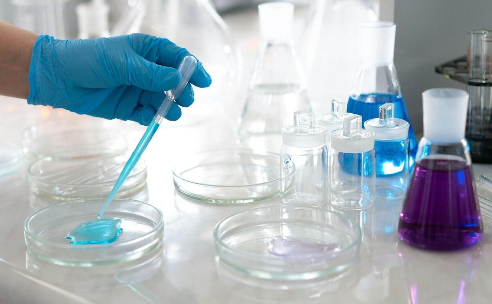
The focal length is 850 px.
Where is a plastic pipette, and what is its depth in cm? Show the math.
Location: (153, 126)
Opposite edges: (99, 216), (193, 57)
Size in pixels = √((193 - 99)² + (216 - 57)²) = 185 px
Physical size ≈ 14.5 cm
Depth = focal length × physical size / size in pixels = 850 × 14.5 / 185 = 66.6 cm
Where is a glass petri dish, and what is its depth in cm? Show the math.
Location: (297, 247)
Opposite edges: (215, 241), (359, 244)
Size in pixels = √((359 - 215)² + (244 - 241)²) = 144 px
Physical size ≈ 10.0 cm
Depth = focal length × physical size / size in pixels = 850 × 10.0 / 144 = 59.0 cm
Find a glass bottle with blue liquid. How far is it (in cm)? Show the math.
Location: (378, 78)
Opposite edges: (369, 22), (411, 167)
Size in pixels = √((411 - 369)² + (167 - 22)²) = 151 px
Physical size ≈ 12.4 cm
Depth = focal length × physical size / size in pixels = 850 × 12.4 / 151 = 69.8 cm
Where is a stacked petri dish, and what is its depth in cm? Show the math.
Location: (83, 177)
Opposite edges: (28, 179), (146, 175)
Size in pixels = √((146 - 28)² + (179 - 175)²) = 118 px
Physical size ≈ 10.1 cm
Depth = focal length × physical size / size in pixels = 850 × 10.1 / 118 = 72.8 cm
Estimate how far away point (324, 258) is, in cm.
54.3
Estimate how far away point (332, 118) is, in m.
0.670
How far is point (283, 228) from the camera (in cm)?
60.4
